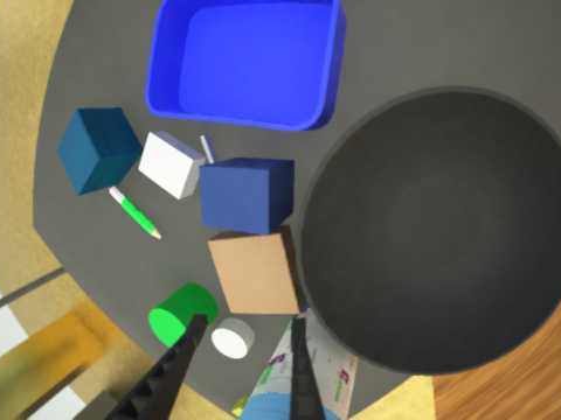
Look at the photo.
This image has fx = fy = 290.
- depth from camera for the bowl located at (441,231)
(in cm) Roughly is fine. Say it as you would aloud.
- eighteen centimetres
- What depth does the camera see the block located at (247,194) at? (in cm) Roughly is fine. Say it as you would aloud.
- seventeen centimetres
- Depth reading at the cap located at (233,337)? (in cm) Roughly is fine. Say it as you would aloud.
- twenty-five centimetres
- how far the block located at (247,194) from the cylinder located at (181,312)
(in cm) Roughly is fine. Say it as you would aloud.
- thirteen centimetres
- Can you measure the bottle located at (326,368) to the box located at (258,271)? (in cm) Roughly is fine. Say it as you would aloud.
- nine centimetres
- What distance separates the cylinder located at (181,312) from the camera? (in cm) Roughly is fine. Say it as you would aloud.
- twenty-three centimetres
